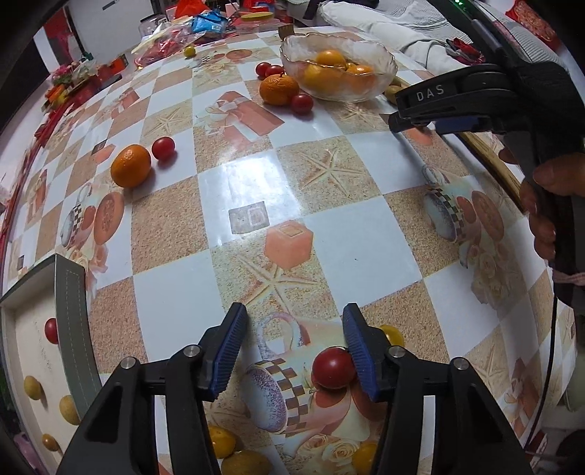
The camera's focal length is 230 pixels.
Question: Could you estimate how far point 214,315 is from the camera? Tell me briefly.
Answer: 4.9in, roughly.

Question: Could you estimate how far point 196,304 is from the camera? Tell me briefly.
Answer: 4.9in, roughly.

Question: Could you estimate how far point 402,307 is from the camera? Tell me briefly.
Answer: 4.9in, roughly.

